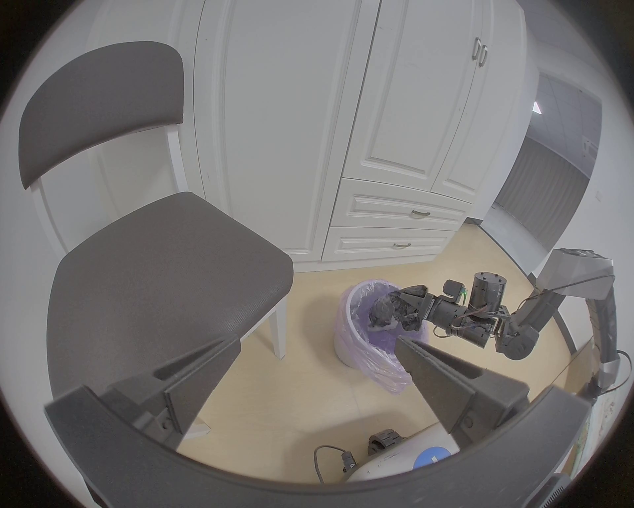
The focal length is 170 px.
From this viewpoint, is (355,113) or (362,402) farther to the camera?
(362,402)

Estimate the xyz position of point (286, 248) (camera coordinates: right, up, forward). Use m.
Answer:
(-0.115, 0.022, 0.649)

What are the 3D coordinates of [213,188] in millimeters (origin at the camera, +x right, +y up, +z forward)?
(-291, 185, 417)

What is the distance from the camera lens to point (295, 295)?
26.82 inches

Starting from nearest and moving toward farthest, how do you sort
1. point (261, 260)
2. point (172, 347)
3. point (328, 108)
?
point (172, 347)
point (261, 260)
point (328, 108)

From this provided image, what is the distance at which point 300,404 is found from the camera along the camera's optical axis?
0.404m

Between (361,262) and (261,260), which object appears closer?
(261,260)

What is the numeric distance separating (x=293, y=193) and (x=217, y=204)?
23.2 cm

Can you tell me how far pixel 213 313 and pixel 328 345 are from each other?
1.640 feet

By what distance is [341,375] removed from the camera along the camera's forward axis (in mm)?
484

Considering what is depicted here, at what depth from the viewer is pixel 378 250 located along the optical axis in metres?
0.777

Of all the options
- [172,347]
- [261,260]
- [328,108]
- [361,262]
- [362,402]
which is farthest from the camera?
[361,262]

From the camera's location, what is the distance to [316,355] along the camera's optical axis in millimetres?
524

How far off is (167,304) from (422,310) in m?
0.409

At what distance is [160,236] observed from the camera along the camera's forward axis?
0.210 m

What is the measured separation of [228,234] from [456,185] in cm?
87.2

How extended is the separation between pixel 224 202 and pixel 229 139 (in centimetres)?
18.2

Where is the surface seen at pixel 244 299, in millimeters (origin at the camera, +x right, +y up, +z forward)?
(-77, -48, 170)

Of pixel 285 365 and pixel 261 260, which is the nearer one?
pixel 261 260

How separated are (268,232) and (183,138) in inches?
14.81

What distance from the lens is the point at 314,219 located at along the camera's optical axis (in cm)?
57.6

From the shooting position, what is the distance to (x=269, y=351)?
50.6 cm

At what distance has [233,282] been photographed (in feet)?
0.596
